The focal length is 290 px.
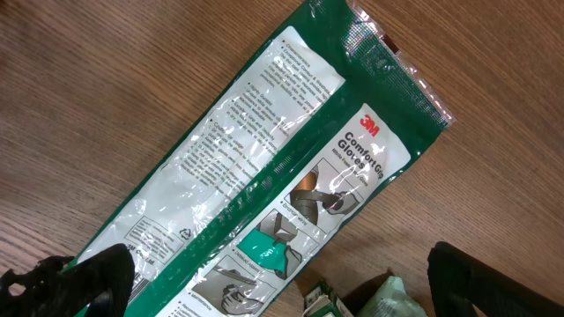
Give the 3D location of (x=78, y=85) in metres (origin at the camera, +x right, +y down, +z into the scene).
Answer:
(-0.130, -0.047, 0.181)

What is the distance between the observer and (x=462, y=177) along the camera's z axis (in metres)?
0.237

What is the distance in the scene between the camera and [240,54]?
192mm

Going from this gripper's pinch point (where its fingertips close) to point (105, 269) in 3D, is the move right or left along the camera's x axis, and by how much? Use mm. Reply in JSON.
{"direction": "left", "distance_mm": 45}

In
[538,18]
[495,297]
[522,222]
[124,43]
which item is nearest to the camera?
[495,297]

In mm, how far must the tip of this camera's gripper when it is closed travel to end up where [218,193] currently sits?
107

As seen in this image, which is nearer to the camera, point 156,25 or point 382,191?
point 156,25

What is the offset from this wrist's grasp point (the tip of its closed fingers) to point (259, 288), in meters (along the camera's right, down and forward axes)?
(-0.017, 0.062, 0.115)

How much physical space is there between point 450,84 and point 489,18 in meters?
0.055

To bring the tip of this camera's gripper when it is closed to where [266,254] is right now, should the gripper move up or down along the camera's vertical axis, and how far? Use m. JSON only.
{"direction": "down", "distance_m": 0.035}

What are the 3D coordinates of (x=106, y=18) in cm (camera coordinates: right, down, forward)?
(-11.0, -8.7, 17.5)

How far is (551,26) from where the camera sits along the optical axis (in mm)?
220

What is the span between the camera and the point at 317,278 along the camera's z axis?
0.777ft

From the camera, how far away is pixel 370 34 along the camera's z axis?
7.74 inches

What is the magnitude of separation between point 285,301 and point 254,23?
21.5 centimetres

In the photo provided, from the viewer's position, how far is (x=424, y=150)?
22.0cm

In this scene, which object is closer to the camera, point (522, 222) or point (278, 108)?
point (278, 108)

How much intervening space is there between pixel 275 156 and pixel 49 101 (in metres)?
0.148

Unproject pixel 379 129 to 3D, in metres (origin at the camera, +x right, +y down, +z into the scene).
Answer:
(0.067, -0.020, 0.198)

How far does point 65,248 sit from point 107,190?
53mm

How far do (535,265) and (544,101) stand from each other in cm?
15.5

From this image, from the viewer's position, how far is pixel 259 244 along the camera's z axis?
201 millimetres

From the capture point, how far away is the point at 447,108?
22.2cm

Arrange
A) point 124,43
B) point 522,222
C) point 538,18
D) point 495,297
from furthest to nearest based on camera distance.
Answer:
1. point 522,222
2. point 538,18
3. point 124,43
4. point 495,297

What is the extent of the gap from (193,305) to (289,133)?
0.143 metres

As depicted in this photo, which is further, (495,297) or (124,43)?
(124,43)

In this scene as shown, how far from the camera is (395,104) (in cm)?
20.3
